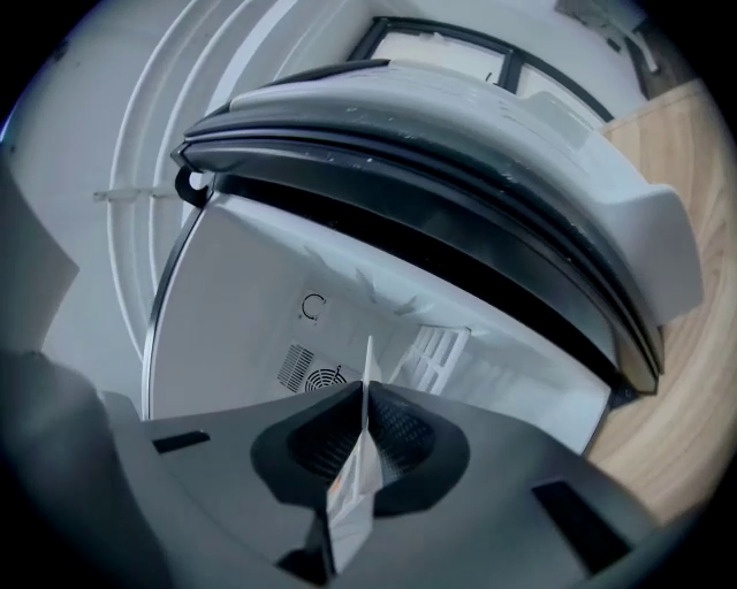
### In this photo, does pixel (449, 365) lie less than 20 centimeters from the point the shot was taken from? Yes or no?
yes

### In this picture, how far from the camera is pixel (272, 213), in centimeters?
roughly 10.5 centimeters

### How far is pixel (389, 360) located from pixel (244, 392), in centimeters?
roughly 29.0 centimeters

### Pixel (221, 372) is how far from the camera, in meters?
roughly 0.198 meters

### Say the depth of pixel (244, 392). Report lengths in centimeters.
roughly 27.4 centimeters

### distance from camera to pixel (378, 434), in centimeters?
roughly 9.3 centimeters

